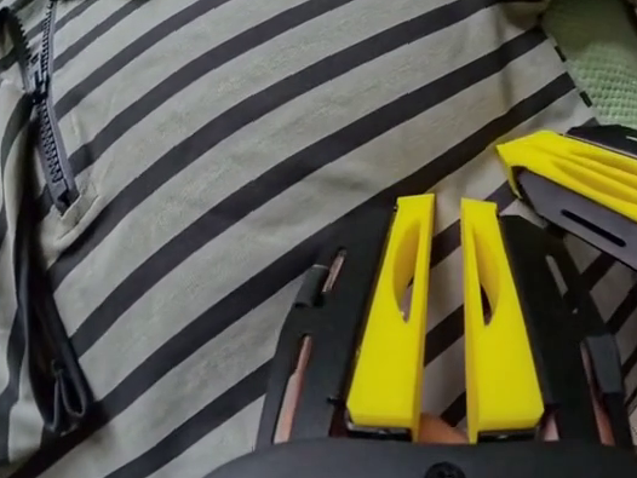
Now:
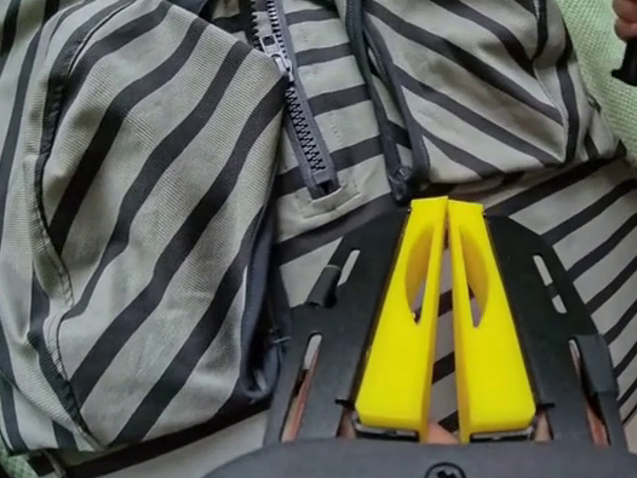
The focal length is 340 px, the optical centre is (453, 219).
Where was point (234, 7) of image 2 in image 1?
[9, 45]
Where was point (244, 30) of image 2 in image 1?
[18, 61]
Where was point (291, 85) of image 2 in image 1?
[43, 95]
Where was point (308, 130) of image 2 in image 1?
[51, 137]
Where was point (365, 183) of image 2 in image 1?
[98, 177]
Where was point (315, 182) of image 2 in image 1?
[54, 193]
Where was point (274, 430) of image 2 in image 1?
on the gripper
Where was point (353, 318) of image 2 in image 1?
on the gripper
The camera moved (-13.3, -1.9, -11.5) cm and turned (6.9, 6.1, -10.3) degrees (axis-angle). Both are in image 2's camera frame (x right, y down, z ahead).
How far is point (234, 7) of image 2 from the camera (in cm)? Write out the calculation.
Match in image 1: (9, 45)
Lens distortion: too large to triangulate
Depth by eye ≈ 17.4 cm
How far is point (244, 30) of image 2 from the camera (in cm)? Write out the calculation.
Match in image 1: (18, 61)
Lens distortion: too large to triangulate
Depth by eye ≈ 18.4 cm
